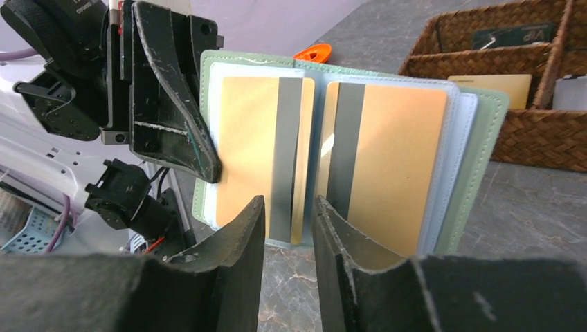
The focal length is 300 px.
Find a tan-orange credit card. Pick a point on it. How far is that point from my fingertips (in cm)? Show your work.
Where the fingertips would meet: at (288, 200), depth ≈ 15.0 cm
Tan-orange credit card: at (382, 124), depth ≈ 13.8 cm
Forward = object depth - fingertip depth = 13.8 - 15.0 = -1.2 cm
Right of the fingertips ≈ 4.3 cm
Down from the fingertips ≈ -3.6 cm
Straight-line distance = √(forward² + right² + down²) = √((-1.2)² + 4.3² + (-3.6)²) = 5.7 cm
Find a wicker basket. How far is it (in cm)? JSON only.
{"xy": [543, 135], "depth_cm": 27.1}
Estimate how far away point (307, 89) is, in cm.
14.2
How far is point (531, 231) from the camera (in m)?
0.27
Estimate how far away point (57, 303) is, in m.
0.03
